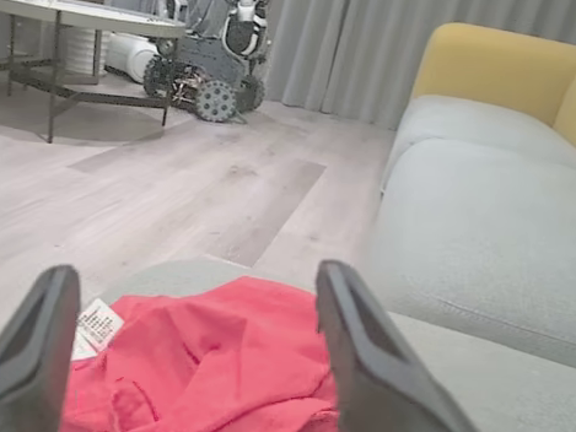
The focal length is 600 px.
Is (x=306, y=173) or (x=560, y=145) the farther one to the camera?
(x=306, y=173)

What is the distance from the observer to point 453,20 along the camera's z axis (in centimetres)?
354.0

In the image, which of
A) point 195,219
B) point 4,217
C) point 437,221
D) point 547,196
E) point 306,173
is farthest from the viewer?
point 306,173

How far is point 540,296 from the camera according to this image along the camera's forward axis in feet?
2.485

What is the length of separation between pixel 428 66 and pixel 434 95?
155 millimetres

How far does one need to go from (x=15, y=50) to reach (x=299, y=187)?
141.8 cm

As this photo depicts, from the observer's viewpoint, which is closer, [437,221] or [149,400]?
[149,400]

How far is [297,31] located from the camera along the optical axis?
146.22 inches

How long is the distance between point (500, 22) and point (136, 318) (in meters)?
3.563

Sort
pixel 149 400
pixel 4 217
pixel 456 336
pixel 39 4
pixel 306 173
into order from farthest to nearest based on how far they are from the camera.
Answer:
pixel 306 173
pixel 39 4
pixel 4 217
pixel 456 336
pixel 149 400

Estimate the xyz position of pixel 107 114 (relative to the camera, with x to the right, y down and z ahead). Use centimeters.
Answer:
(-78.9, -44.7, 256.1)

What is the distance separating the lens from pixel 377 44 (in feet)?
11.978

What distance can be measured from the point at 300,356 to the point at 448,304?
43.3cm

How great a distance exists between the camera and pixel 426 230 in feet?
3.062

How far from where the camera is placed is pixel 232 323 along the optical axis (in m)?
0.333

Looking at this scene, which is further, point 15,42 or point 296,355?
point 15,42

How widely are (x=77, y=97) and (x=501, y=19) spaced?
2.366 metres

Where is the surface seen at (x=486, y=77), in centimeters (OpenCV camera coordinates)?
(86.4, -60.8, 281.6)

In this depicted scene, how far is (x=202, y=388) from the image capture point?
30.7cm

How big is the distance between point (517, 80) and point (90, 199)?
1987 millimetres

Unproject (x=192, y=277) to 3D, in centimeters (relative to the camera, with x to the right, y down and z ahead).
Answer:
(-9.2, 6.0, 57.1)

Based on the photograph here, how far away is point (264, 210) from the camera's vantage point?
187.6 cm

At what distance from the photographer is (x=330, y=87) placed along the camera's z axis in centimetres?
376.6
